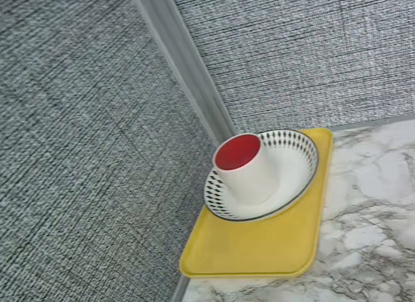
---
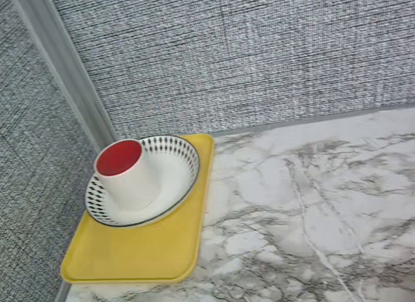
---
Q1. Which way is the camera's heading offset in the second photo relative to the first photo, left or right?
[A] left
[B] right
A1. B

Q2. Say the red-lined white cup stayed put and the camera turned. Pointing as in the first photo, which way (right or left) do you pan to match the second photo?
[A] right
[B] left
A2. A

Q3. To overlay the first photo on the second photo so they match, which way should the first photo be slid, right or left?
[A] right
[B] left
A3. B

